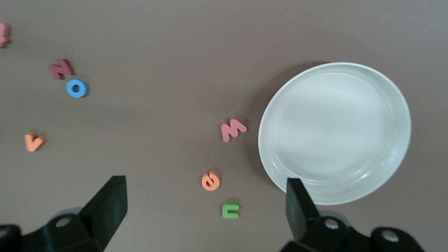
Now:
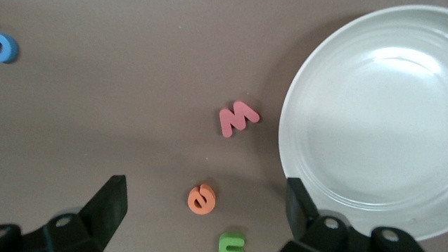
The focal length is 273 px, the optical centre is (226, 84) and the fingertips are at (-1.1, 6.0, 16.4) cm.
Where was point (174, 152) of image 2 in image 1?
[191, 151]
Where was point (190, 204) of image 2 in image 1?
[203, 184]
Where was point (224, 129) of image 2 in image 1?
[224, 136]
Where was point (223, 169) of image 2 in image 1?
[224, 161]
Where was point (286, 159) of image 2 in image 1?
[264, 156]
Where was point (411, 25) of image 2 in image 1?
[345, 71]
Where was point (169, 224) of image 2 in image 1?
[189, 197]
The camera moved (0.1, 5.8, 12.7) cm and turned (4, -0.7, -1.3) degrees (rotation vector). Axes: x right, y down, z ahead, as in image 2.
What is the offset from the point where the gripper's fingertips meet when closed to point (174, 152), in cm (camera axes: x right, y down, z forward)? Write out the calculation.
Match in image 1: (191, 151)
Lens distortion: small
With the camera's turn undone = (191, 151) rotated by (-4, 0.7, 1.3) degrees = (192, 171)
Disparity in y = 171 − 152 = 19 px
Pixels from centre = 171 − 84 = 87 px
Depth = (focal length × move down − pixels from centre × move ahead) ÷ disparity = (273 × 5.8 − 87 × 12.7) ÷ 19 = (1583.4 − 1104.9) ÷ 19 = 478.5 ÷ 19 = 25.2 cm
Right of the camera = (x − centre x) × depth ÷ focal length = (174 − 226) × 25.2 ÷ 273 = -4.8 cm
Down from the camera = (y − centre y) × depth ÷ focal length = (152 − 84) × 25.2 ÷ 273 = 6.3 cm
From the fingertips = (right, down, depth) − fingertips = (-4.8, 6.3, 25.2) − (-1.1, 6.0, 16.4) = (-3.7, 0.3, 8.8) cm
Between the fingers? no
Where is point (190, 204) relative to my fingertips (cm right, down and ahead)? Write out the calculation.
Match in image 1: (203, 184)
Lens distortion: small
With the camera's turn undone = (203, 184) rotated by (-4, 0.7, 1.3) degrees = (203, 206)
Disparity in x = 203 − 190 = 13 px
Pixels from centre = 203 − 226 = -23 px
Depth = (focal length × move right − pixels from centre × move ahead) ÷ disparity = (273 × 0.1 − (-23) × 12.7) ÷ 13 = (27.3 − (-292.1)) ÷ 13 = 319.4 ÷ 13 = 24.6 cm
Right of the camera = (x − centre x) × depth ÷ focal length = (190 − 226) × 24.6 ÷ 273 = -3.2 cm
Down from the camera = (y − centre y) × depth ÷ focal length = (204 − 84) × 24.6 ÷ 273 = 10.8 cm
From the fingertips = (right, down, depth) − fingertips = (-3.2, 10.8, 24.6) − (-1.1, 6.0, 16.4) = (-2.1, 4.8, 8.2) cm
Between the fingers? no
